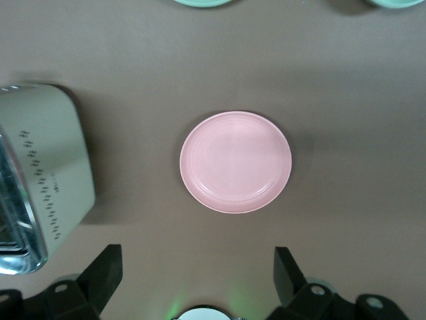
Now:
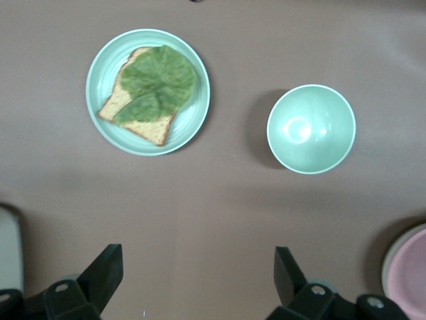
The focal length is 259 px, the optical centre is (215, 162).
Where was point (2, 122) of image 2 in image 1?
out of view
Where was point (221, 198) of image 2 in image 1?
[286, 57]
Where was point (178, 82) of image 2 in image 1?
out of view
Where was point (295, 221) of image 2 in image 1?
[367, 79]
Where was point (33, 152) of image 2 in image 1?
[72, 18]
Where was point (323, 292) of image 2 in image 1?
on the gripper
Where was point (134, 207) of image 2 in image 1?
[191, 75]
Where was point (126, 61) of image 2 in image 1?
out of view
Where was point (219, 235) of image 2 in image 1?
[284, 101]
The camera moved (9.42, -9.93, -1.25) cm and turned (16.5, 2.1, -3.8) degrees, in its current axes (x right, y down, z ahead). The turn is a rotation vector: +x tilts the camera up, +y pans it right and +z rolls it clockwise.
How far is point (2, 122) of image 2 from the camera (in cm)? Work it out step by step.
Same point in image 1: out of view, so can't triangulate
Depth ≈ 44.4 cm
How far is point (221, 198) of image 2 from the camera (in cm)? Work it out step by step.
Same point in image 1: (286, 57)
Lens distortion: small
With the camera's turn undone = (286, 57) rotated by (-16.5, -2.1, 3.8) degrees = (275, 141)
Disparity in y = 141 - 198 = -57 px
Pixels from centre = 141 - 162 = -21 px
Depth = (focal length × move down - pixels from centre × move ahead) / disparity = (259 × (-9.93) - (-21) × (-1.25)) / (-57) = (-2571.87 - 26.25) / (-57) = -2598.12 / (-57) = 45.6 cm
